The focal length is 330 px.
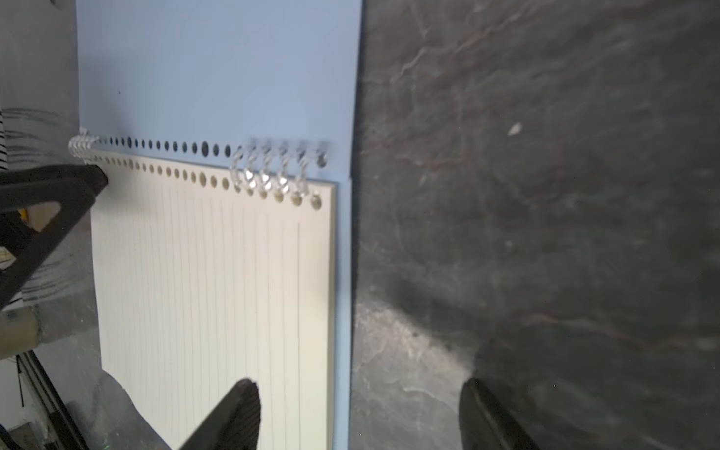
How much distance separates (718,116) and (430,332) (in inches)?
3.23

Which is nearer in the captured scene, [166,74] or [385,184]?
[385,184]

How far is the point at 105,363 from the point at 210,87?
277 mm

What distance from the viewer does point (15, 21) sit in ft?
1.104

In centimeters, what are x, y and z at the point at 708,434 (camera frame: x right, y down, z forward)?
(7.4, 4.1, 7.2)

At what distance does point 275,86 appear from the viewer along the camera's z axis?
0.126m

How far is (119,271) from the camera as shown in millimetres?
246

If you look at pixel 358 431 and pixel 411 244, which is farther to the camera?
pixel 358 431

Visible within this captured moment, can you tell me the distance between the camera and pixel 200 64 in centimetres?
15.1

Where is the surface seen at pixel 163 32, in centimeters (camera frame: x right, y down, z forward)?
(-10.2, -9.3, 16.6)

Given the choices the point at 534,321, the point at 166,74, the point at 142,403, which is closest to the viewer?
the point at 534,321

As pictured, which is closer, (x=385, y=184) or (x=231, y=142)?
(x=385, y=184)

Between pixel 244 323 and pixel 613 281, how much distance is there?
143 millimetres

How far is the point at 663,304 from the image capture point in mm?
73

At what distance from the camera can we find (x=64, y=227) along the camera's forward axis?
0.173m

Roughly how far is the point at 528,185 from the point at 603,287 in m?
0.028

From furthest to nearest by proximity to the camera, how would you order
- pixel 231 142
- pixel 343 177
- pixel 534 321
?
1. pixel 231 142
2. pixel 343 177
3. pixel 534 321

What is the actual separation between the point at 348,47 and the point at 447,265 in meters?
0.073

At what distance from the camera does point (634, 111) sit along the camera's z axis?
7.0 cm

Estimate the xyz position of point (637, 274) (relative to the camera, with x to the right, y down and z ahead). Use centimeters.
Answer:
(6.2, 1.0, 7.5)

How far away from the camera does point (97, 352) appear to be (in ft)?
1.020

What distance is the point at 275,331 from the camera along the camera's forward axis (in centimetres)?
14.6

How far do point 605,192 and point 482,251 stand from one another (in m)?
0.031
